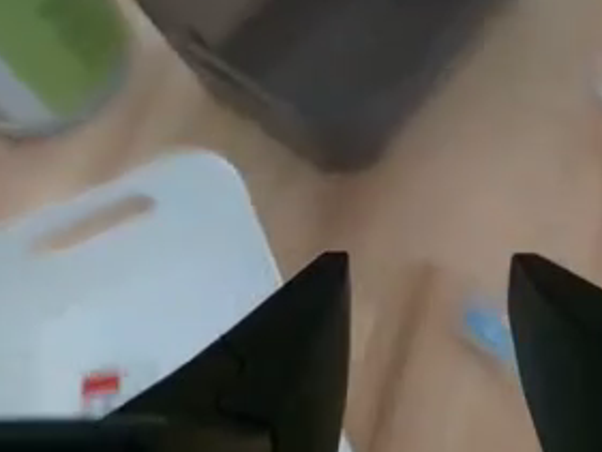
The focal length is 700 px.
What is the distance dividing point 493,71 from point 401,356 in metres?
0.164

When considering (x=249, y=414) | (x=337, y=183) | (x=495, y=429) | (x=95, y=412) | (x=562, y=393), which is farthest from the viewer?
(x=337, y=183)

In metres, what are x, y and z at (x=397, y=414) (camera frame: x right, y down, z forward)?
(0.044, 0.085, 0.318)

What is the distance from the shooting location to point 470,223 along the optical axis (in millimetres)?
343

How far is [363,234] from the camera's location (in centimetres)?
35.1

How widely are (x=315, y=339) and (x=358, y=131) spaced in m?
0.249

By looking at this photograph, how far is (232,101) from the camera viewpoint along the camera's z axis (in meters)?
0.369

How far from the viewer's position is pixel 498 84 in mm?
368

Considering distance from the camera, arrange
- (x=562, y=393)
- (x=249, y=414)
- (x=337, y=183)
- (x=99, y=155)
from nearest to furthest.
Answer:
(x=249, y=414) → (x=562, y=393) → (x=337, y=183) → (x=99, y=155)

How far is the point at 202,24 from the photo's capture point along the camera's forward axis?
0.388m

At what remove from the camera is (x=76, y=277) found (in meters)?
0.338

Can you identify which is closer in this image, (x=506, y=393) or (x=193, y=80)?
(x=506, y=393)

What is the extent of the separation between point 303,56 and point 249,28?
0.039 metres

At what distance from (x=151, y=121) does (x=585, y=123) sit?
0.239m

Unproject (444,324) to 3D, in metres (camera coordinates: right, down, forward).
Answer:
(0.068, 0.046, 0.327)

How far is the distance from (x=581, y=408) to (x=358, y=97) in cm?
31.5

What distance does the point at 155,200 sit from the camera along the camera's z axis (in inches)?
13.25

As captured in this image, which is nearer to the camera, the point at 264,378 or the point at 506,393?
the point at 264,378

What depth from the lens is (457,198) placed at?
34.9 cm

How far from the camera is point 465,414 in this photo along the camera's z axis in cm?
31.2

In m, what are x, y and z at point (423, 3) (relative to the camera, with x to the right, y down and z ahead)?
(0.072, -0.131, 0.395)

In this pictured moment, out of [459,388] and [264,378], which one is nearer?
[264,378]

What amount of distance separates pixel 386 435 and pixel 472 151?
14.8 centimetres
